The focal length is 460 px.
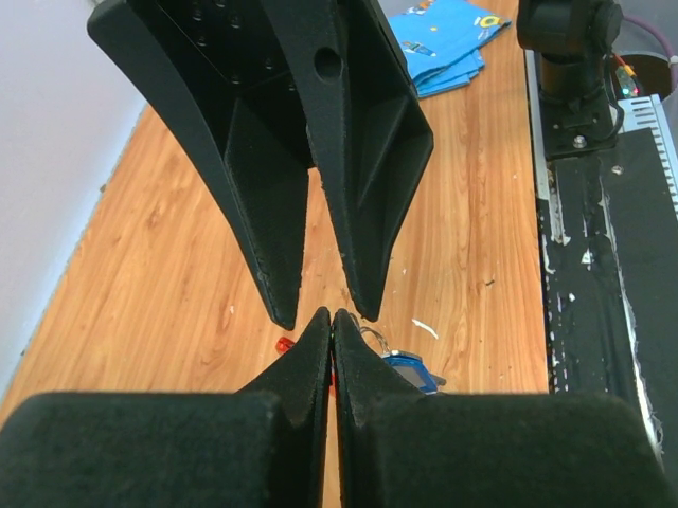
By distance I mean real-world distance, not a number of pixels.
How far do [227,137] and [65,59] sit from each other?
83.4 centimetres

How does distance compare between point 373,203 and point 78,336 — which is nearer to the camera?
point 373,203

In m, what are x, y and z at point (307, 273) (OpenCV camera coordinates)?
(-0.038, 0.024, 0.552)

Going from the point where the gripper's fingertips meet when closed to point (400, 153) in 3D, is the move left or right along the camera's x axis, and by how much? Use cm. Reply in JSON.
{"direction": "right", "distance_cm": 2.6}

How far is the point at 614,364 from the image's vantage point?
382 mm

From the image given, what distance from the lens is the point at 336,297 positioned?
20.41 inches

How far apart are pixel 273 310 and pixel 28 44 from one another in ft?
2.733

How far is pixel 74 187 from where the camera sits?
795mm

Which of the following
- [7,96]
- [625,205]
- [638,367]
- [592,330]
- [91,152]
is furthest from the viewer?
[91,152]

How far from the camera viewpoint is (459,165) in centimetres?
55.2

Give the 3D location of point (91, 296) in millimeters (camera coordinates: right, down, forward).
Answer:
(-372, 64, 678)

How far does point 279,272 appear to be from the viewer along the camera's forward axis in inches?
6.56

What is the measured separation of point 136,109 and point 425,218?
0.706m

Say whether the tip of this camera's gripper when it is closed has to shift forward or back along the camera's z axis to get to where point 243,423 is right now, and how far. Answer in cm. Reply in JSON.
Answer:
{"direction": "back", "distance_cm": 11.6}

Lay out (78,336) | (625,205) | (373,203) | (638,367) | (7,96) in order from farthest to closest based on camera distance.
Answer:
(7,96)
(78,336)
(625,205)
(638,367)
(373,203)

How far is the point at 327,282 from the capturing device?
1.749ft

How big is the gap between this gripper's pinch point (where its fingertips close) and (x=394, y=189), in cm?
5.4

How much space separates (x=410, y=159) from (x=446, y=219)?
1.162 feet

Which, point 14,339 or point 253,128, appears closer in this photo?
point 253,128

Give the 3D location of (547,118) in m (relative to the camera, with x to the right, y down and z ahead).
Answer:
(0.241, -0.157, 0.530)

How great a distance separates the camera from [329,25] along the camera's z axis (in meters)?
0.124

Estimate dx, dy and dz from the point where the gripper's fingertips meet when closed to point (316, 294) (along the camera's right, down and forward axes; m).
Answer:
(-0.024, 0.027, 0.381)

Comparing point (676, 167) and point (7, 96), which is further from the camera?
point (7, 96)

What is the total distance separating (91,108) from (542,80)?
2.499 ft

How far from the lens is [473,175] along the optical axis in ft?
1.759

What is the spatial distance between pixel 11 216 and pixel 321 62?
753mm

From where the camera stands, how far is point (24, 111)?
2.375 ft
